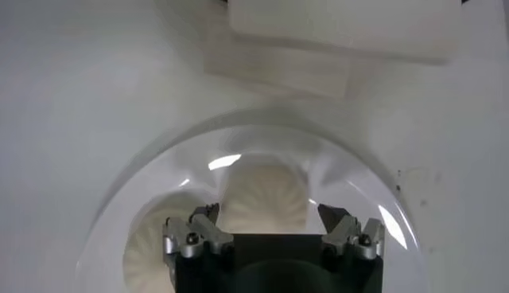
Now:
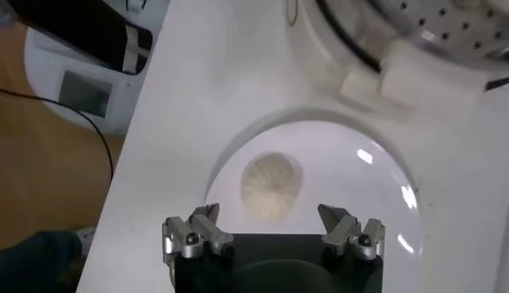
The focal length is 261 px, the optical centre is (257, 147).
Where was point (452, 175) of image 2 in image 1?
[440, 154]
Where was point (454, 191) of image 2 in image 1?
[449, 176]
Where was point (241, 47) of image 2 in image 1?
[96, 49]
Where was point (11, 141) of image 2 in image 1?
out of view
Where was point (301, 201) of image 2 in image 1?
hidden
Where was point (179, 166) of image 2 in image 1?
[32, 251]
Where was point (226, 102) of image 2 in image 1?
[89, 134]
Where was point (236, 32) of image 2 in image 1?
[85, 29]
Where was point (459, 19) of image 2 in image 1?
out of view
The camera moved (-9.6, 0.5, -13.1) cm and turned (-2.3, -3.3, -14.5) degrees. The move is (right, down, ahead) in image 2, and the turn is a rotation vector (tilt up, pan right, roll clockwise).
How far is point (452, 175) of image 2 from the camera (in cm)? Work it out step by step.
Same point in image 1: (440, 154)
Lens distortion: small
Without the rotation = (440, 154) rotated by (2.3, 3.3, 14.5) degrees = (456, 193)
Shift in y = 193 - 175 = 18 px
Pixels from centre = 193 - 147 = 46 px
Depth = (focal length * move down - pixels from centre * move ahead) / shift = (261 * 0.5 - 46 * (-13.1)) / 18 = (130.5 - (-602.6)) / 18 = 733.1 / 18 = 40.7 cm
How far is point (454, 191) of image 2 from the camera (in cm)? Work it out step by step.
Same point in image 1: (449, 176)
Lens distortion: small
Without the rotation = (449, 176) rotated by (2.3, 3.3, 14.5) degrees = (459, 217)
Shift in y = 217 - 191 = 26 px
Pixels from centre = 217 - 147 = 70 px
Depth = (focal length * move down - pixels from centre * move ahead) / shift = (261 * 0.5 - 70 * (-13.1)) / 26 = (130.5 - (-917)) / 26 = 1047.5 / 26 = 40.3 cm
